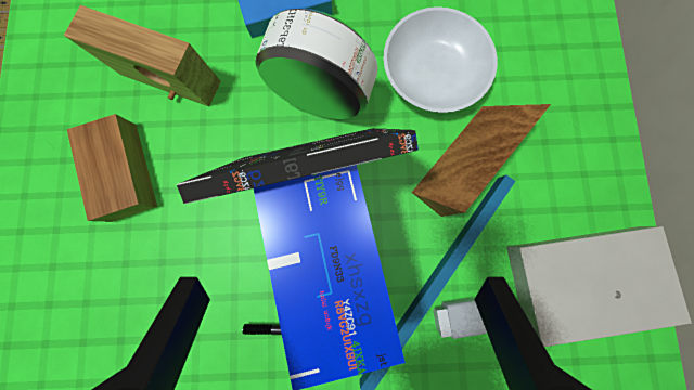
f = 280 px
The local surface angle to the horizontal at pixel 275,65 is 90 degrees.
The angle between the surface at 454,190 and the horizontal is 56 degrees.
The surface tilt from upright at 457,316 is 90 degrees.
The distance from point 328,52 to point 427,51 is 129 mm.
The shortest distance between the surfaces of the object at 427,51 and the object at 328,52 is 16 mm.
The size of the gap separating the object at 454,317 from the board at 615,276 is 35 mm.
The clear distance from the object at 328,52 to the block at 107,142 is 123 mm.
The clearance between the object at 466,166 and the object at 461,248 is 17 mm.
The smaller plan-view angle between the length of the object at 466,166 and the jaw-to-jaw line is 50 degrees.
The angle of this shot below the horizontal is 82 degrees.
